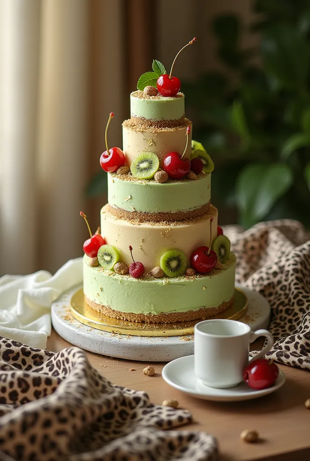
The depth of the kiwi slice @ (x=221, y=248) is 1.185 m.
The red cherry @ (x=111, y=154) measures 0.027 m across.
A gripper closing on the white coffee cup @ (x=225, y=350) needs an opening of about 0.086 m.
The longest side of the red cherry @ (x=111, y=154) is approximately 0.071 m.
Lengthwise, the white saucer @ (x=200, y=390) comes in at around 0.120 m.
The longest visible dimension of the kiwi slice @ (x=221, y=248) is 0.034 m.
